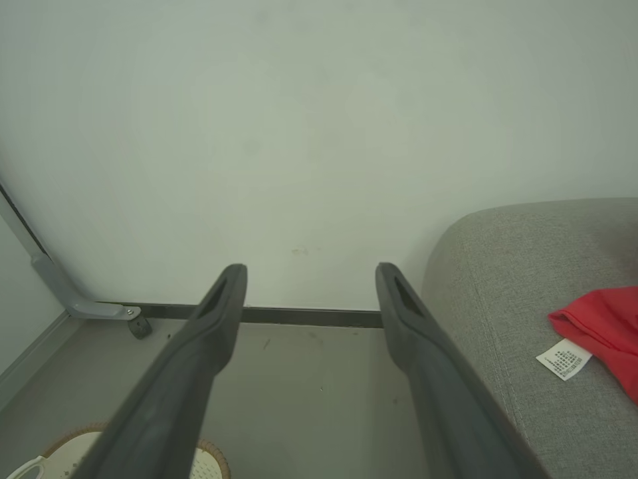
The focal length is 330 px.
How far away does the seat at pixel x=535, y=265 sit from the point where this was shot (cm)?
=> roughly 32 cm
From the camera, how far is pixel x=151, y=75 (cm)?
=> roughly 49 cm
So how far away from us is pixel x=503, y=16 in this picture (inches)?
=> roughly 15 in
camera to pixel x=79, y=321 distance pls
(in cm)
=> roughly 85 cm
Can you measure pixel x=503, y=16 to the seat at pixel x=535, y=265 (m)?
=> roughly 0.29 m
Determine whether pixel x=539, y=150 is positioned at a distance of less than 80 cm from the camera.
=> yes
